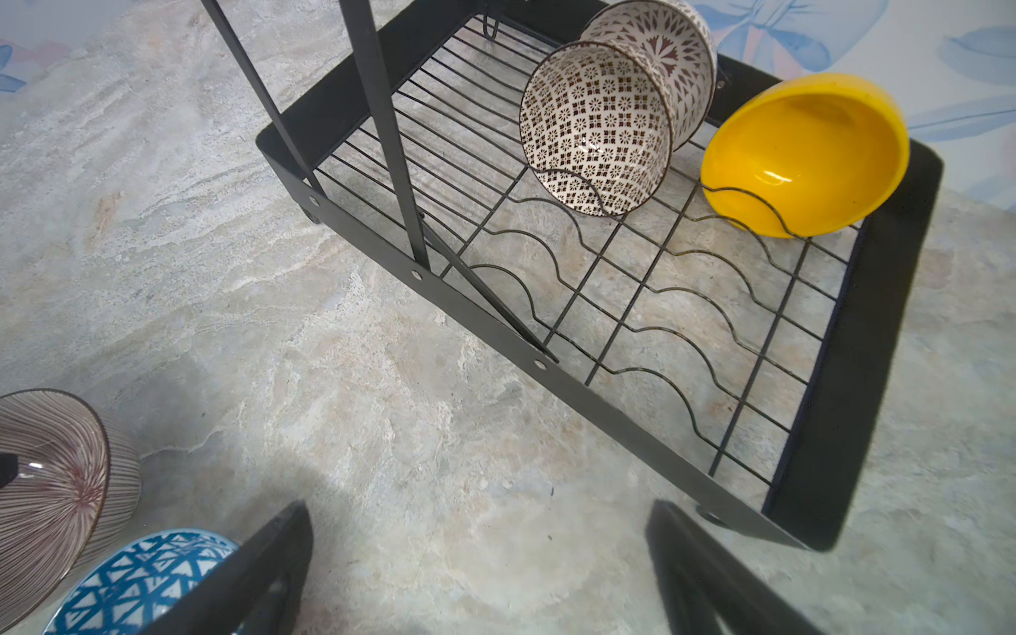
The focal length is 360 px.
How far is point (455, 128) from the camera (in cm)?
34.6
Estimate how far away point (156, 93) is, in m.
0.370
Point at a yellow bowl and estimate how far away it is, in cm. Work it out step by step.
Pixel: (807, 149)
Endpoints: (782, 82), (826, 234)
Size in the image = sqrt((826 - 782)**2 + (234 - 82)**2) = 158 px
Real size ~ 10.9 cm
Distance from the camera = focal length * real size / size in the image = 360 * 10.9 / 158 = 24.8 cm
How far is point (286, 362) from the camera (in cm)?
27.1
